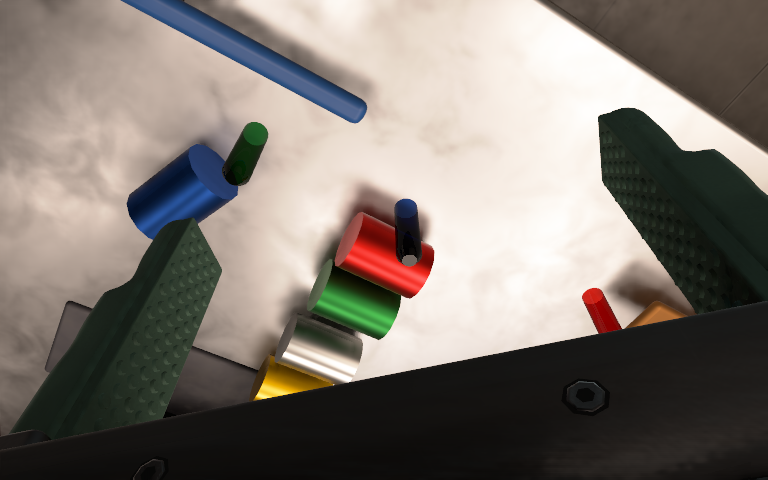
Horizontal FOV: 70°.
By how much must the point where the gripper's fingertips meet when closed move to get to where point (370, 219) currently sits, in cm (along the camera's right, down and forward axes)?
(-1.7, -1.1, 43.6)

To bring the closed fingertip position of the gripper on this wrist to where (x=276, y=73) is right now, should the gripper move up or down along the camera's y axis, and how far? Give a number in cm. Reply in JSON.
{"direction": "up", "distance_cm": 13.2}

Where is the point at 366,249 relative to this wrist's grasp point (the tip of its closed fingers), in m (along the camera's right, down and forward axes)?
(-0.021, 0.021, 0.420)

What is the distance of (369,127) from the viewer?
56.3 cm

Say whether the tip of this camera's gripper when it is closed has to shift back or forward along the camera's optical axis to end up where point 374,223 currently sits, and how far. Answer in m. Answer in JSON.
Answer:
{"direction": "forward", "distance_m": 0.434}

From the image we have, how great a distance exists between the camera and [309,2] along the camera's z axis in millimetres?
497

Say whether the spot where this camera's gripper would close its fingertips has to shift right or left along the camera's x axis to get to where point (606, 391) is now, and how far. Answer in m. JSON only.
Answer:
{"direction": "right", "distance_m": 0.020}

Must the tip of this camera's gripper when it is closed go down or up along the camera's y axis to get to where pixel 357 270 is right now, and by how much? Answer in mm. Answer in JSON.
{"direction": "down", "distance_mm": 44}

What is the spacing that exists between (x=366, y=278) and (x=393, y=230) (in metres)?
0.06

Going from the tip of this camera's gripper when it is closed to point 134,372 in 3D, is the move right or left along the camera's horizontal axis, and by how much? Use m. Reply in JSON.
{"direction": "left", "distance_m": 0.055}

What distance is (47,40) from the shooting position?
51.5 cm

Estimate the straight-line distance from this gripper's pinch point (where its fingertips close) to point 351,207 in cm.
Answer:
46.5

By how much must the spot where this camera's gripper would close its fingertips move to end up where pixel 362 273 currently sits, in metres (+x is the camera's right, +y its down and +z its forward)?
(-0.026, 0.047, 0.437)

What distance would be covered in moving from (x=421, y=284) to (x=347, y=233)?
10.1 cm

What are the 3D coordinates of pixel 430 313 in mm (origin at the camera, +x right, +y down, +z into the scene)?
(59, 94, 701)

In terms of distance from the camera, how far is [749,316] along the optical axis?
60 mm

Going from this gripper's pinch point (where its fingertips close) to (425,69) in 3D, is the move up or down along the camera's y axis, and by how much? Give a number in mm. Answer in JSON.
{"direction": "up", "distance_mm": 153}

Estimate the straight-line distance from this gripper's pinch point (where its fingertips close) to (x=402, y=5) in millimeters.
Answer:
401

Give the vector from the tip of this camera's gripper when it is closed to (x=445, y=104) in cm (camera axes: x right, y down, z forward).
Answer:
(5.9, -12.4, 39.7)

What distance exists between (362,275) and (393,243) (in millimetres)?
49
